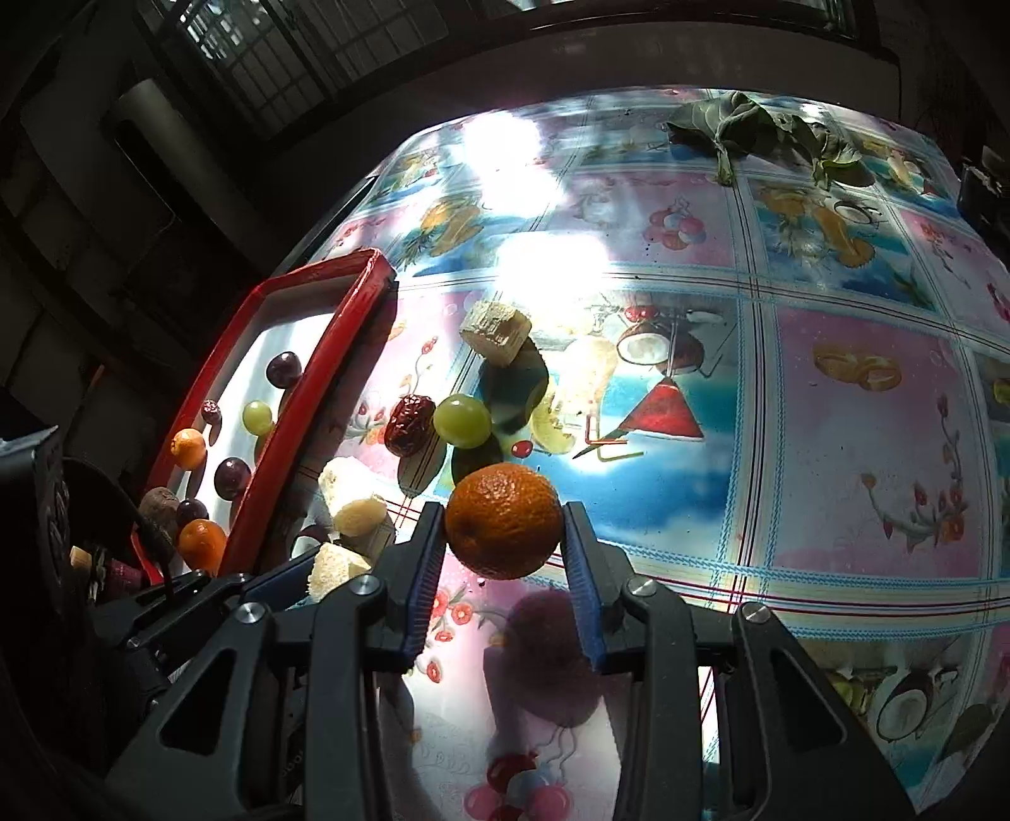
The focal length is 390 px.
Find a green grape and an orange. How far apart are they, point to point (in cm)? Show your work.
Green grape: pixel (461, 420), depth ≈ 16.3 cm
Orange: pixel (503, 514), depth ≈ 10.3 cm
Gap across the image ≈ 3.0 cm
Depth gap = 16.3 - 10.3 = 6.0 cm
Total distance = sqrt(gap across the image^2 + depth gap^2) = sqrt(3.0^2 + 6.0^2) = 6.7 cm
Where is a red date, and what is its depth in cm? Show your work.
Pixel: (408, 429)
Opposite edges: (398, 456), (420, 395)
Apparent span = sqrt((420 - 398)^2 + (456 - 395)^2) = 65 px
Physical span ≈ 3.0 cm
Depth = focal length * physical span / apparent span = 390 * 3.0 / 65 = 18.0 cm
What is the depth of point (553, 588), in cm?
13.1
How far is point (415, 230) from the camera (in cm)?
31.9
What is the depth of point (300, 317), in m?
0.313
